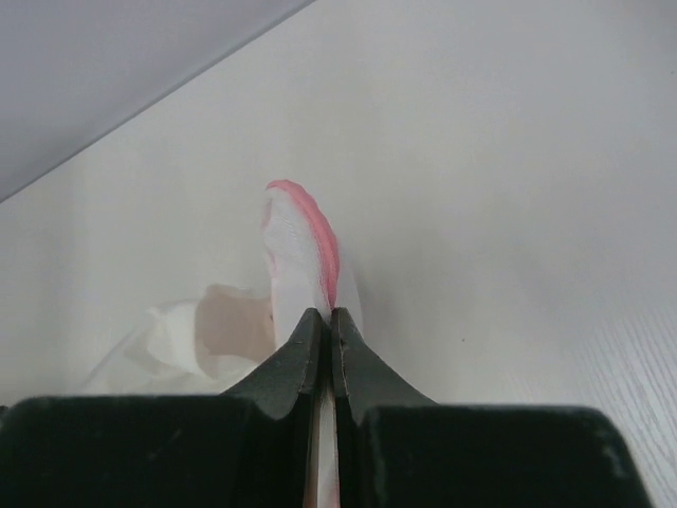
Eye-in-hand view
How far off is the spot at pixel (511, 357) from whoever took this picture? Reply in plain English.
335 millimeters or so.

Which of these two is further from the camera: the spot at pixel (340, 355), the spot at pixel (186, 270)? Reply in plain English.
The farther one is the spot at pixel (186, 270).

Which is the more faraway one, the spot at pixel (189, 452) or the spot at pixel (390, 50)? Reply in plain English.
That's the spot at pixel (390, 50).

